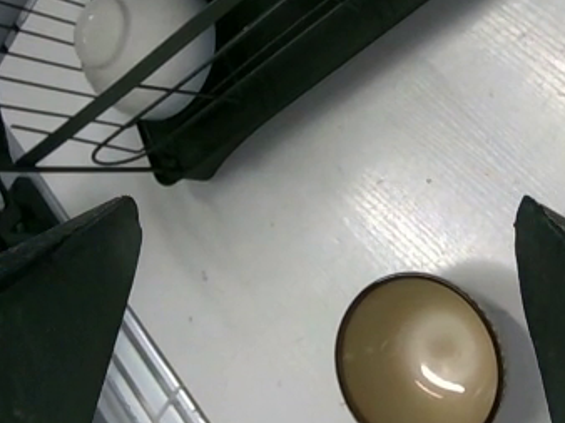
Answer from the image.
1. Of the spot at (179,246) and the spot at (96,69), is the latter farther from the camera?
no
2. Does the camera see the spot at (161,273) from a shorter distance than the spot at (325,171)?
no
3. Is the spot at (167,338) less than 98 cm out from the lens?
yes
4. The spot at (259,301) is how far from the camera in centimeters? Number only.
55
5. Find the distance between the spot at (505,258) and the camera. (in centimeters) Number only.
44
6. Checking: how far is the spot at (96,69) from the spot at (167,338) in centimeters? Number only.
25
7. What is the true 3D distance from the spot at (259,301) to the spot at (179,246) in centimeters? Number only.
10
